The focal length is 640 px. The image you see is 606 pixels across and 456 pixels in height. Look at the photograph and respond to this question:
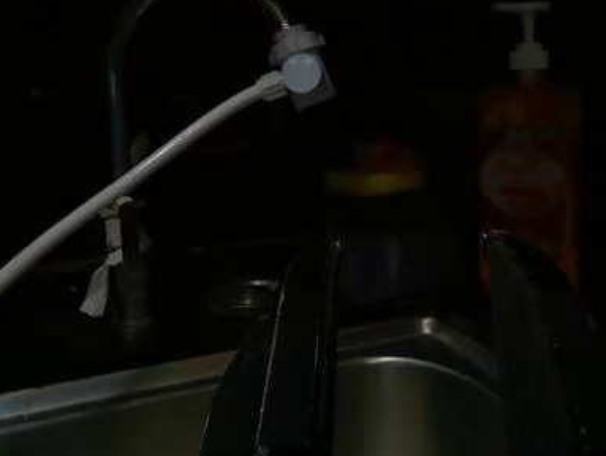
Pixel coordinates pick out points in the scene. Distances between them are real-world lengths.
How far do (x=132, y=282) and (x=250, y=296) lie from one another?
12.1 cm

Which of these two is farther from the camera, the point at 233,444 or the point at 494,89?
the point at 494,89

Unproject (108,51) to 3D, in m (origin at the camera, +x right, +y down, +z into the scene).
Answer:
(-0.158, -0.145, 0.515)

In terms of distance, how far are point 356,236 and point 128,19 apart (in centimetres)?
28.6

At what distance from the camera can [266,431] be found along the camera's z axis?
0.068 metres

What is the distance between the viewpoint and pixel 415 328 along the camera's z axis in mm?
612

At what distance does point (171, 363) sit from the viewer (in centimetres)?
55.4

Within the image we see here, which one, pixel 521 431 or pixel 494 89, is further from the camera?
pixel 494 89

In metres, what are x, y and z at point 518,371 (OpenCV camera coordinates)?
(0.028, 0.019, 0.082)

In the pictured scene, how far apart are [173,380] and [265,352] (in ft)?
1.618

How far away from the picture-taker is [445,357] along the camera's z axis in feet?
1.853

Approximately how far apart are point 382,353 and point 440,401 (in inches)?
2.63

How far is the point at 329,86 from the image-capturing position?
18.58 inches

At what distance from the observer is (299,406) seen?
0.070 meters

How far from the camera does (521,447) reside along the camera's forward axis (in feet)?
0.259

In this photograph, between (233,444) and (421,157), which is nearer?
(233,444)

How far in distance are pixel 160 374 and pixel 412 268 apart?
257 millimetres

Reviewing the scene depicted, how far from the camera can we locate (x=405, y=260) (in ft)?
2.085

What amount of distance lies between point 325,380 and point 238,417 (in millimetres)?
10

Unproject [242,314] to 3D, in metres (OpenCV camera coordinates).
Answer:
(-0.056, 0.078, 0.609)

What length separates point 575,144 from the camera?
21.77 inches
